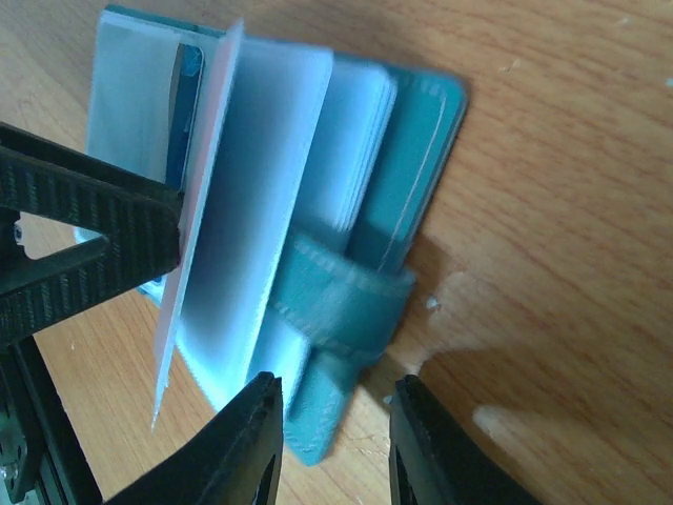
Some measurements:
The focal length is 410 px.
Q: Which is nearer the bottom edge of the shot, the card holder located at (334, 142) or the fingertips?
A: the fingertips
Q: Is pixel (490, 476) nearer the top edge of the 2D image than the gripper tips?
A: no
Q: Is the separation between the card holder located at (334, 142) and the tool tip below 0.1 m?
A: yes
